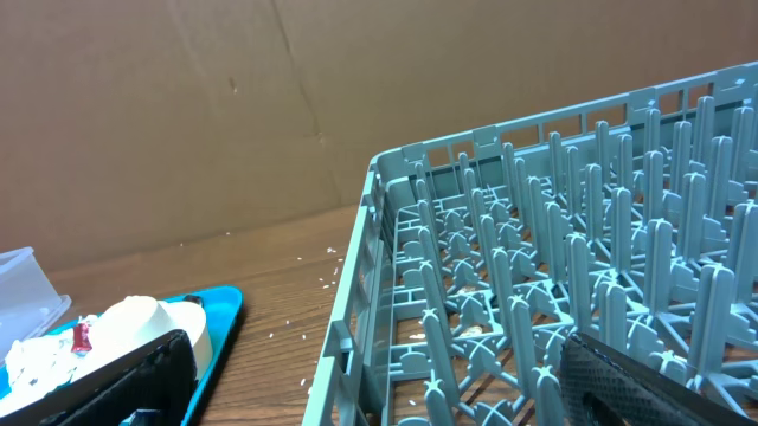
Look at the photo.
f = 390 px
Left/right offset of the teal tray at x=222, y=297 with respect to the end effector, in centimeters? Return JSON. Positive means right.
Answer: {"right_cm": -19.2}
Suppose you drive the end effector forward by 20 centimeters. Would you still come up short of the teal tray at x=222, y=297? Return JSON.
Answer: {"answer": true}
